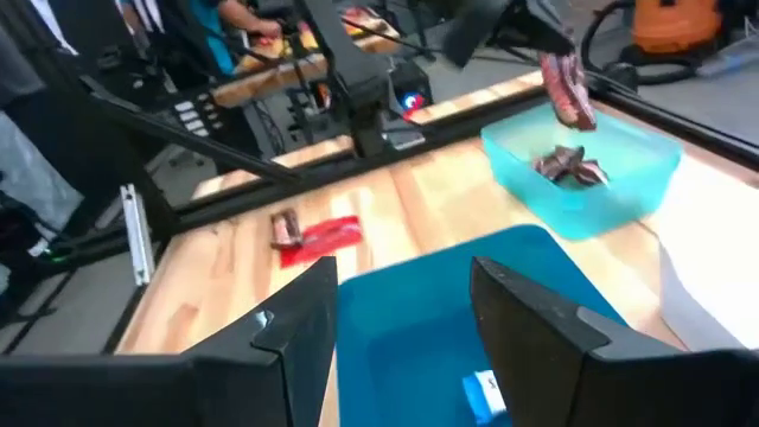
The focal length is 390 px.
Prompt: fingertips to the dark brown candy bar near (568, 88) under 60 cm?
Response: Yes.

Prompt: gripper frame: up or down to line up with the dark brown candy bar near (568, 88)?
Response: Up.

